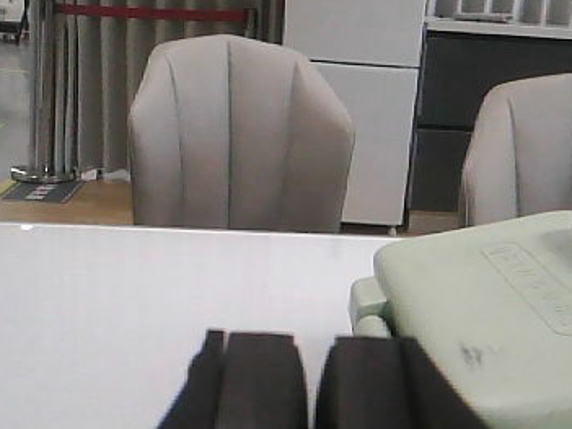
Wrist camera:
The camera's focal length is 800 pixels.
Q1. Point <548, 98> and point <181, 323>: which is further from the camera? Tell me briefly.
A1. It would be point <548, 98>.

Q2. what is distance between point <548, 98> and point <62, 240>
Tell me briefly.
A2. Roughly 0.93 meters in a straight line.

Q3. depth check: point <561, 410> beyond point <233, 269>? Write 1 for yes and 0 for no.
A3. 0

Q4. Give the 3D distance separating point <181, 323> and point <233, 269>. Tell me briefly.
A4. Close to 0.14 meters.

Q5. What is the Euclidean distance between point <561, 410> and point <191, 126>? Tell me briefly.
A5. approx 1.44 meters

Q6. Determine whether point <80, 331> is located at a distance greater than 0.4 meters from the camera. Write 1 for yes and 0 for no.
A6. 1

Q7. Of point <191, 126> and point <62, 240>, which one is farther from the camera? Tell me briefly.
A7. Point <191, 126> is the farther one.

